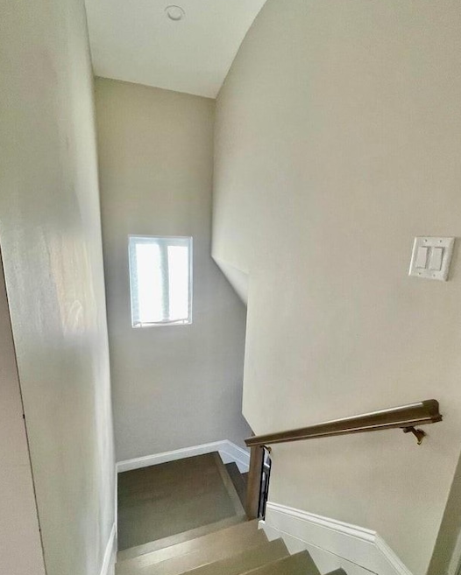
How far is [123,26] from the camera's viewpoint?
181 centimetres

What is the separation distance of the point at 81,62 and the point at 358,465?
7.92ft

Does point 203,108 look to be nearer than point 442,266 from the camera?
No

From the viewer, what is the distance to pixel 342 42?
41.2 inches

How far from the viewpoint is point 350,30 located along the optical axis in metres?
1.00

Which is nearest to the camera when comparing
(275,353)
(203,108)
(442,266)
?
(442,266)

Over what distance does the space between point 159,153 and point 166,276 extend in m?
1.28

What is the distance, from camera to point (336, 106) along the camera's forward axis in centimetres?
109

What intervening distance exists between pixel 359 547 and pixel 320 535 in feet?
0.95

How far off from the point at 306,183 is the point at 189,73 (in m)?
1.88

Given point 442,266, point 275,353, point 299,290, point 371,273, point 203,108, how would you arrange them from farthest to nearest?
point 203,108 → point 275,353 → point 299,290 → point 371,273 → point 442,266

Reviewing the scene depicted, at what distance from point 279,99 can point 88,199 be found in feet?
4.21

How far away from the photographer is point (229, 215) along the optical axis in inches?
93.9

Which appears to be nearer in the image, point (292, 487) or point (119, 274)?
point (292, 487)

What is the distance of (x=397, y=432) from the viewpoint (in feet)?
3.07

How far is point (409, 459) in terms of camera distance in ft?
2.94

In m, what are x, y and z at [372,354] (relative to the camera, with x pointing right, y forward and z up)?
(0.54, 1.01, -0.25)

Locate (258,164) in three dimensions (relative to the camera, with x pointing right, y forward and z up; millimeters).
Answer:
(190, 1799, 850)

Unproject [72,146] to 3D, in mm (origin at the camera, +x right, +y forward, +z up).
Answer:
(-673, 1114, 603)

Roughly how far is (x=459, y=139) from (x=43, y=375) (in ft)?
3.91

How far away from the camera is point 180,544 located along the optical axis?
2.07 metres

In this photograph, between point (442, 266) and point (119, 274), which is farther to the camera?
point (119, 274)

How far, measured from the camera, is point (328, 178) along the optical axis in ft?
3.83
